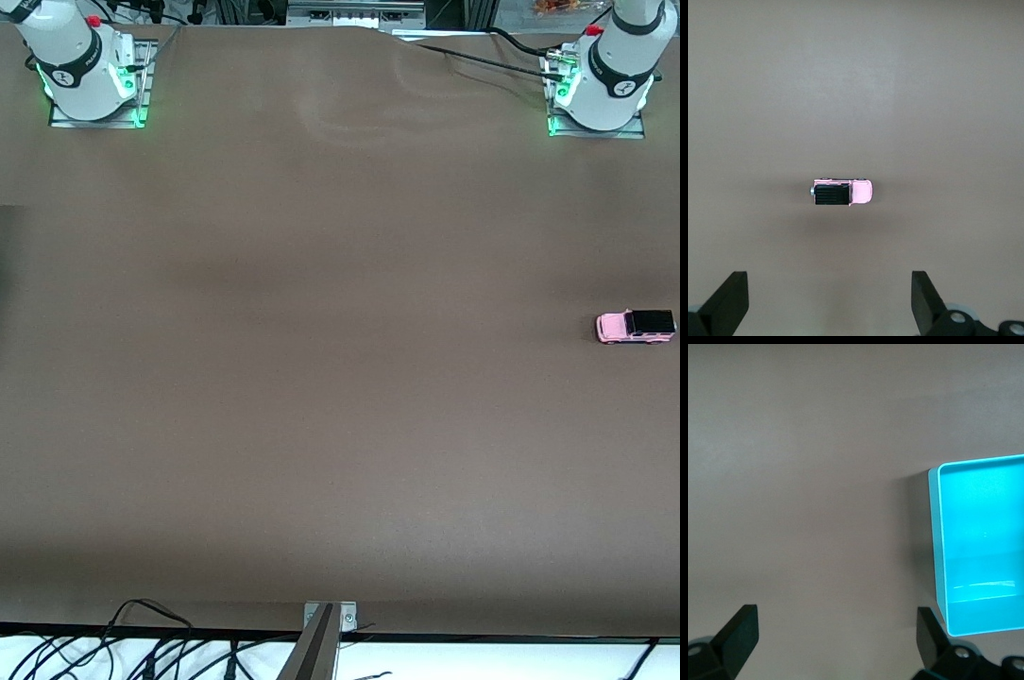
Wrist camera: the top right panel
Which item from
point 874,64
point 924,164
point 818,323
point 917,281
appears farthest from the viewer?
point 818,323

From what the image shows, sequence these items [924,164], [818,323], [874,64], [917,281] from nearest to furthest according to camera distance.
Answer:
[917,281]
[874,64]
[924,164]
[818,323]

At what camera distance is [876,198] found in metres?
0.623

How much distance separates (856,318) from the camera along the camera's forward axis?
67.0 cm

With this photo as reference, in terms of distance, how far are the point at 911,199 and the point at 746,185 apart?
36.8cm

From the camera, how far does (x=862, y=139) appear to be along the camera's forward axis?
601 mm

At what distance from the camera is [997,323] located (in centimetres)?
68.1

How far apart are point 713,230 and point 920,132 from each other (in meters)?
0.516

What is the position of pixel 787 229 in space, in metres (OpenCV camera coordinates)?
(-0.156, 0.141, 0.629)

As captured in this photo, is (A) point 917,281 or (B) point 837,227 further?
(B) point 837,227

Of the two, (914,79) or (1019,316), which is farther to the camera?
(1019,316)

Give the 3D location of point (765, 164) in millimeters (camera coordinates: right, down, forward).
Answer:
(-199, -8, 605)

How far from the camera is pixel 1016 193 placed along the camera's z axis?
0.630 metres

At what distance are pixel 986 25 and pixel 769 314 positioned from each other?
80.6 cm

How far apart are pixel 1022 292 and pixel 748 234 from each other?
2.184 feet

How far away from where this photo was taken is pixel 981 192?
62.7 centimetres

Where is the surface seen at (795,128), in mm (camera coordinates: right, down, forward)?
(-131, -84, 594)

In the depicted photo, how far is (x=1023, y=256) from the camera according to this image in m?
0.655

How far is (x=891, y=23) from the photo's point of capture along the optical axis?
563 millimetres

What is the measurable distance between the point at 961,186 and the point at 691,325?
60.1 cm

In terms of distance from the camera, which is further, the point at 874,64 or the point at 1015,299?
the point at 1015,299

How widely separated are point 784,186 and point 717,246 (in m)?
0.217

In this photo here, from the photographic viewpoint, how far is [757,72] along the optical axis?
0.571 meters
